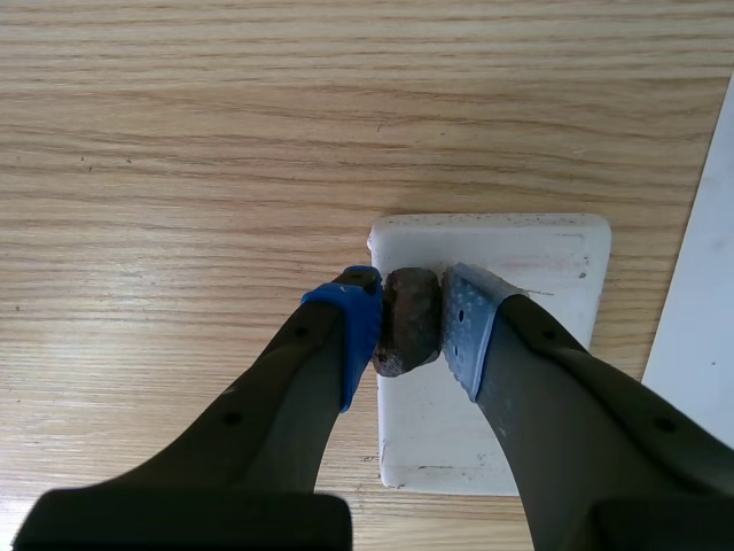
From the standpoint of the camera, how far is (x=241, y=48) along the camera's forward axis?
10.9cm

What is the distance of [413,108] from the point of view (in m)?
0.11

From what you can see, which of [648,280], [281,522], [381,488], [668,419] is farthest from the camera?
[381,488]

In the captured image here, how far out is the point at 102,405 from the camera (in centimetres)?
16.7

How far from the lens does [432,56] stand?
0.350ft

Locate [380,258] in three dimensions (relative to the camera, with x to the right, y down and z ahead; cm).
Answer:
(0.2, -0.7, 11.8)

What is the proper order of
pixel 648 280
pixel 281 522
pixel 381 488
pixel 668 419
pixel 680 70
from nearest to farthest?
pixel 281 522, pixel 668 419, pixel 680 70, pixel 648 280, pixel 381 488

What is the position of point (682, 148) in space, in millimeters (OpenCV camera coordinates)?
(78, -34, 111)

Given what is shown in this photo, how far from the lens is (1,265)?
14.2cm

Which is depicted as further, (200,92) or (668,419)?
(200,92)

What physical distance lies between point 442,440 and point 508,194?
0.08m

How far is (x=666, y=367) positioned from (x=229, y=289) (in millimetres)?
139

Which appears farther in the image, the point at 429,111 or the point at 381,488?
the point at 381,488

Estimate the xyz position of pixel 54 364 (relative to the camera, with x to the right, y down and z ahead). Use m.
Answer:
(-0.113, 0.029, 0.159)

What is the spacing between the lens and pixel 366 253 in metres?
0.13

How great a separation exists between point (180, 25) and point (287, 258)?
2.53 inches

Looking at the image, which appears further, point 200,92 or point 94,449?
point 94,449

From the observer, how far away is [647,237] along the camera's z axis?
122 mm

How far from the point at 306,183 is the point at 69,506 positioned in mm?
90

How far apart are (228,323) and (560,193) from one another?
0.348ft

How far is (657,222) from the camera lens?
0.394ft

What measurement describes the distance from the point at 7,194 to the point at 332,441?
0.426 ft

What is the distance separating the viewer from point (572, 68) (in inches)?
4.14
